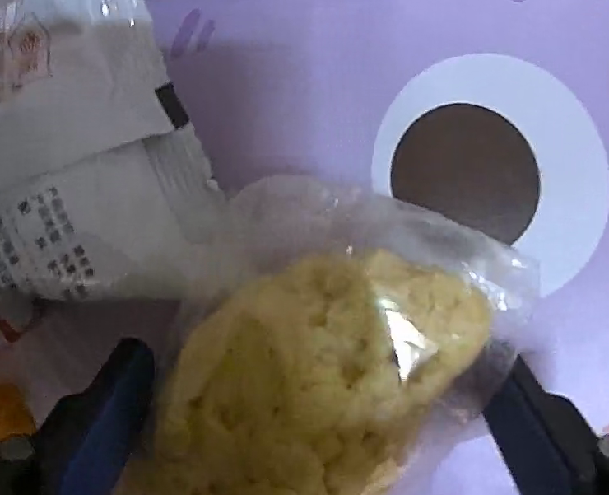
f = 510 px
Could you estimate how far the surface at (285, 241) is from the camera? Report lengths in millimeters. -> 108 mm
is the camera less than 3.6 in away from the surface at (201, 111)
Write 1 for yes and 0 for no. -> 0
